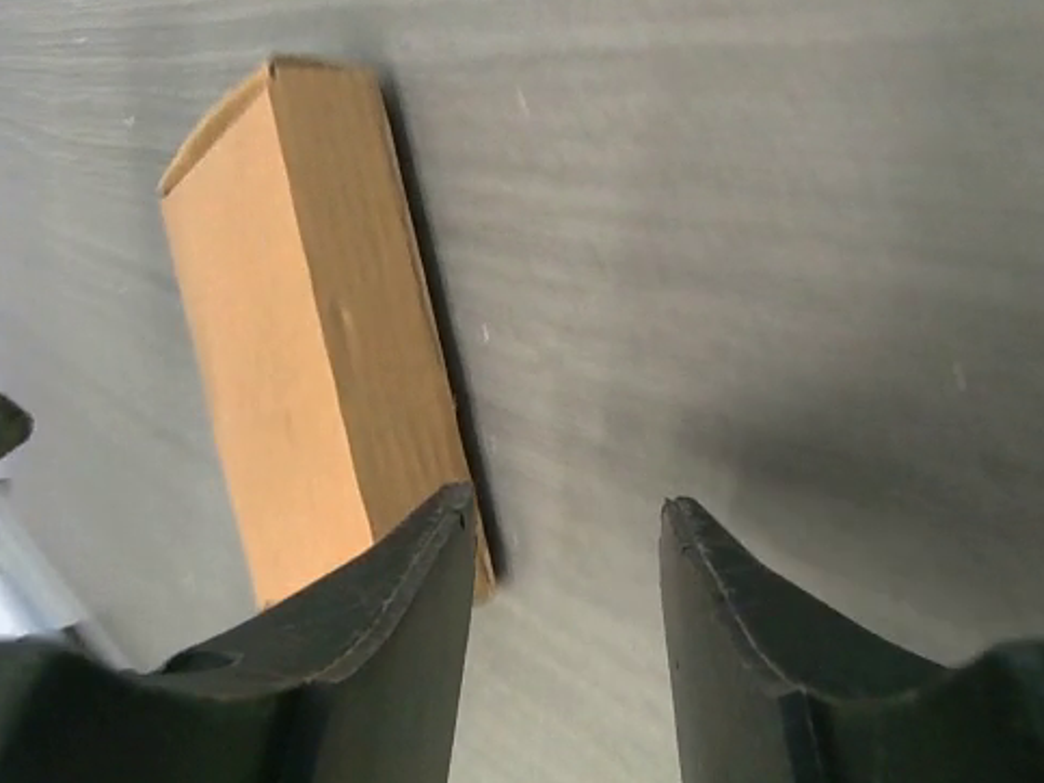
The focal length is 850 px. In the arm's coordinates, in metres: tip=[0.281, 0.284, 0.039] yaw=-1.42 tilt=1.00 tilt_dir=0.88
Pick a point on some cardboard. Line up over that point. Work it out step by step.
Cardboard: at (282, 193)
Going straight down, the gripper lands at: (656, 483)
Gap right in the image ≈ -0.082 m
Gap up in the image ≈ 0.057 m
Image right, in the arm's axes = (cos(yaw), sin(yaw)) = (cos(-1.42), sin(-1.42)) = (0.150, -0.989)
Image up, in the arm's axes = (-sin(yaw), cos(yaw)) = (0.989, 0.150)
Move = gap right * image right + gap up * image up = -0.082 * (0.150, -0.989) + 0.057 * (0.989, 0.150) = (0.044, 0.090) m
New position = tip + move = (0.281, 0.284) + (0.044, 0.090) = (0.325, 0.374) m
Distance to move = sqrt(0.044^2 + 0.090^2) = 0.100 m
Lined up to begin with (within 0.02 m)? 0.100 >= 0.02, so no
